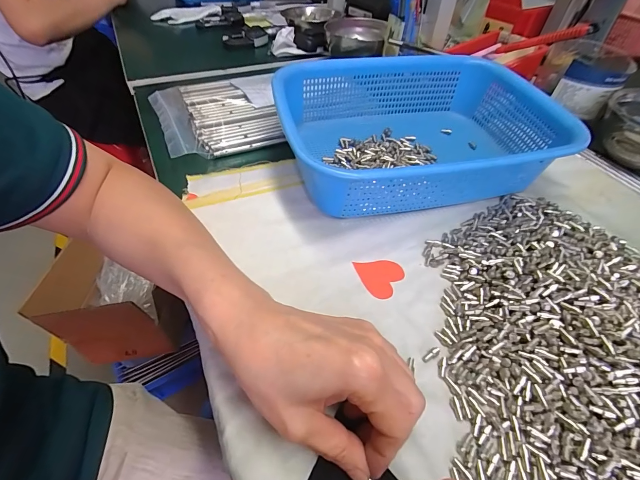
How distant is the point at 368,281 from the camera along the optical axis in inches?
10.28

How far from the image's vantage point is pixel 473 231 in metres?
0.298

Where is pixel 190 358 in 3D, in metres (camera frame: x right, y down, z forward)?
(-0.330, 0.303, 0.817)

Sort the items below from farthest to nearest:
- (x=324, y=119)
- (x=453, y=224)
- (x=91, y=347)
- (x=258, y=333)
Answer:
1. (x=91, y=347)
2. (x=324, y=119)
3. (x=453, y=224)
4. (x=258, y=333)

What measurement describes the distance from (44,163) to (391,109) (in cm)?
37.1

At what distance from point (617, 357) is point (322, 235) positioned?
22.3 centimetres

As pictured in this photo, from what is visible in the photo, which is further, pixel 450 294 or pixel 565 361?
pixel 450 294

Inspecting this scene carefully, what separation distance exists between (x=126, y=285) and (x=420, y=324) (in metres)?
0.673

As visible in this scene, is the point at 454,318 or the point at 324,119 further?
the point at 324,119

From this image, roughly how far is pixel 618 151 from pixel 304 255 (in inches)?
15.26

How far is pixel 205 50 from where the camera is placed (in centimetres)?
74.1

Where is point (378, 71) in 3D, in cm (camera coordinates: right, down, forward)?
(7.0, -20.2, 38.4)

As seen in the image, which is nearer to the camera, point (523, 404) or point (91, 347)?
point (523, 404)

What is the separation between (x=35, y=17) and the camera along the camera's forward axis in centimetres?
63.6

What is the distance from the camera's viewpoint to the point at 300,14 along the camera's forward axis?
68.4cm

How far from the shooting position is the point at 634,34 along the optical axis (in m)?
0.603

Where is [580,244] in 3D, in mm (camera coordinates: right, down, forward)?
(216, 4, 266)

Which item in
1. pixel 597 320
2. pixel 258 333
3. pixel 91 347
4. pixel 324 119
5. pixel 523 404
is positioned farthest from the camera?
pixel 91 347

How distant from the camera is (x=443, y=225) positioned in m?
0.310

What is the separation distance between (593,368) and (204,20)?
0.917 meters

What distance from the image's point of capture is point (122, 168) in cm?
27.8

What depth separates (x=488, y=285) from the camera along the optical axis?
0.253 metres

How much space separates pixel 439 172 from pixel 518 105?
21.4cm
